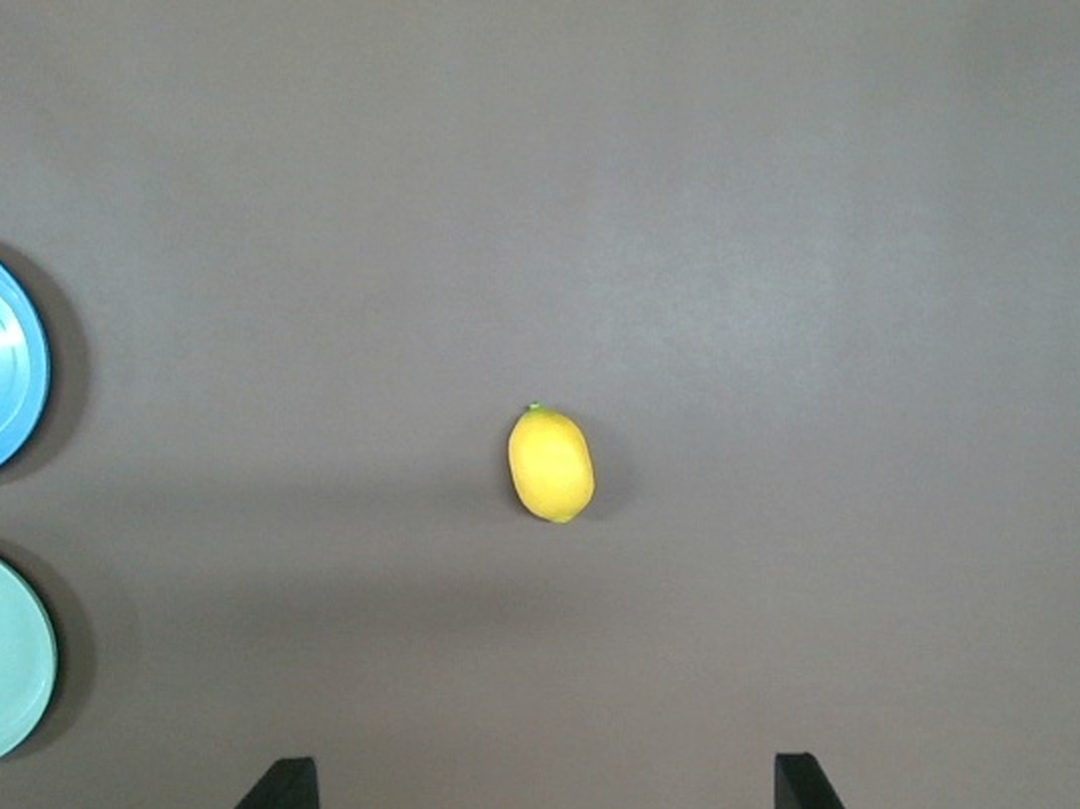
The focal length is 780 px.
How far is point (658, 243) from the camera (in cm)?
59.5
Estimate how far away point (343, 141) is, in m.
0.583
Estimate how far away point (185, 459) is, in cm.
61.6
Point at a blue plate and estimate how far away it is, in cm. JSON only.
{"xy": [1, 345], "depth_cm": 59.4}
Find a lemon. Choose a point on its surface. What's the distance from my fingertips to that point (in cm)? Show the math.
Where the fingertips would meet: pixel (549, 766), depth ≈ 16.4 cm
Lemon: pixel (552, 471), depth ≈ 56.6 cm
Ahead = object depth − fingertip depth = 56.6 − 16.4 = 40.2 cm
Right of the fingertips ≈ -2.4 cm
Down from the fingertips ≈ -6.9 cm
Distance = √(ahead² + right² + down²) = √(40.2² + (-2.4)² + (-6.9)²) = 40.9 cm
